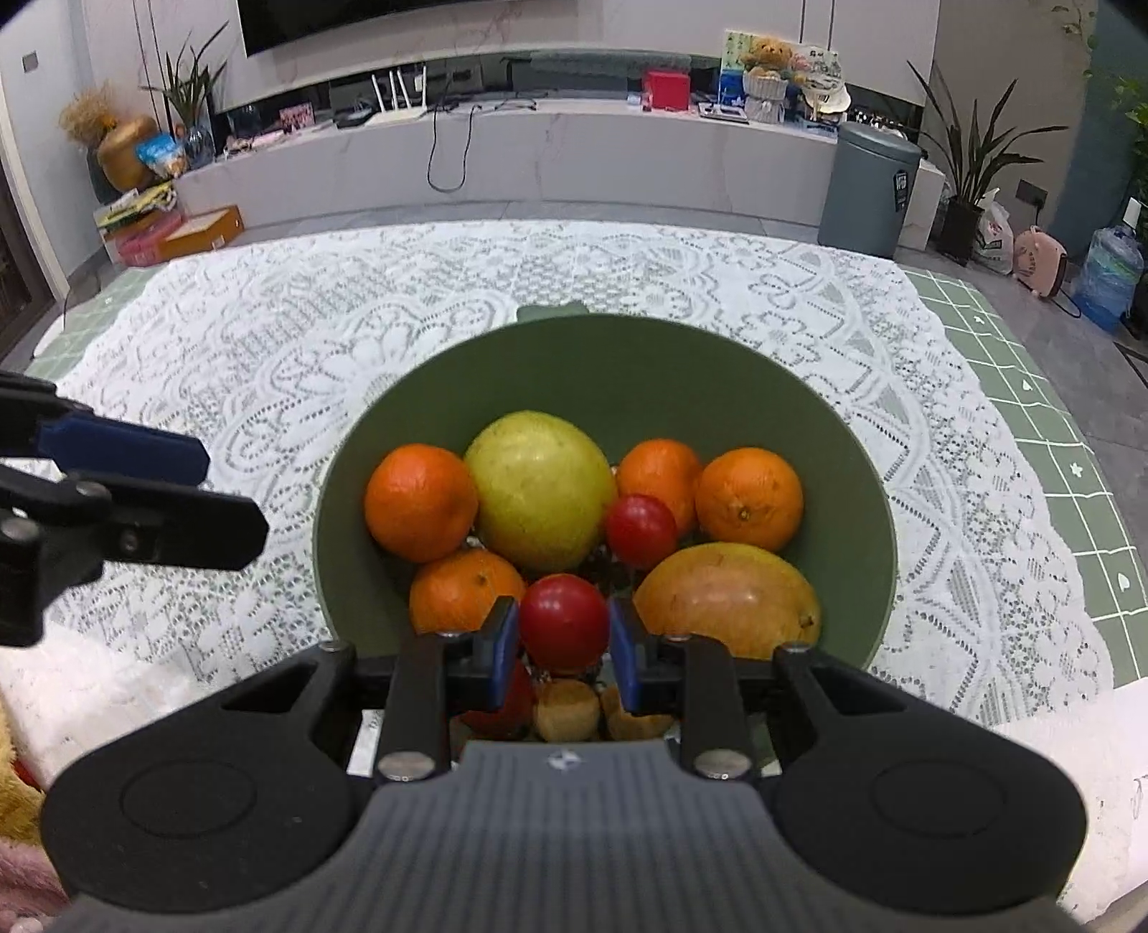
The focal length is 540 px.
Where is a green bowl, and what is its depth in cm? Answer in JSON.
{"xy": [631, 380], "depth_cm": 24.3}
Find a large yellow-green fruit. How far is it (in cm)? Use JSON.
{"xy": [735, 594], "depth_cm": 16.8}
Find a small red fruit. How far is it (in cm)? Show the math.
Pixel: (639, 522)
Endpoints: (612, 550), (668, 509)
Size in pixels = √((668 − 612)² + (550 − 509)²) = 69 px
True size ≈ 2.8 cm
Distance = focal length × true size / size in pixels = 540 × 2.8 / 69 = 21.9 cm
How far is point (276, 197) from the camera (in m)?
1.56
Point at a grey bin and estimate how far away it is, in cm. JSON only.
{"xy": [874, 166], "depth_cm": 107.1}
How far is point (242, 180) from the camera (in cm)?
149.4
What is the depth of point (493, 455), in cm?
21.3
